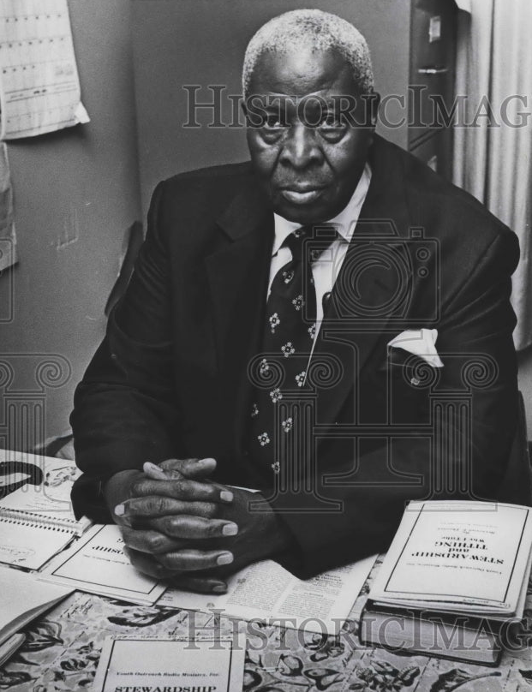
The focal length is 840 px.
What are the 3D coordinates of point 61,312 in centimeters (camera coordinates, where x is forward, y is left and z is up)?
(124, 30, 5)

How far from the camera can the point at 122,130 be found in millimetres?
1278

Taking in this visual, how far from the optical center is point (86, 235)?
1.24 metres

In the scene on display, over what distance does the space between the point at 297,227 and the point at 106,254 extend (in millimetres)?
283

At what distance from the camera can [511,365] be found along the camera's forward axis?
1204 mm

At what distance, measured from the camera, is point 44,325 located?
4.05ft

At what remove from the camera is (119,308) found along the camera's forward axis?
1.25m

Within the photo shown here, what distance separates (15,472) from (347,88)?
2.33 ft

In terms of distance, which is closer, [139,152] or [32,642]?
[32,642]

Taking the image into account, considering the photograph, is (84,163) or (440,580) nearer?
(440,580)

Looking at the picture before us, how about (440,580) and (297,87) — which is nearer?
(440,580)

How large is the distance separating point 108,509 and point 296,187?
0.52 meters

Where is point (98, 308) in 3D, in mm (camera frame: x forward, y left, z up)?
(1250, 250, 55)

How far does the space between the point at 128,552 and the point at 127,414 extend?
23cm

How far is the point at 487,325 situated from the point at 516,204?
18cm

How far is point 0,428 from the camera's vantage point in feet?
3.95

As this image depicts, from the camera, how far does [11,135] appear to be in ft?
4.01

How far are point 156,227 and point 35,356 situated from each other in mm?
262

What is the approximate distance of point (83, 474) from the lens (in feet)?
3.97

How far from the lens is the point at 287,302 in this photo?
122cm

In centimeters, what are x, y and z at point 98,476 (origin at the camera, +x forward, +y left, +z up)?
(120, 24, -19)
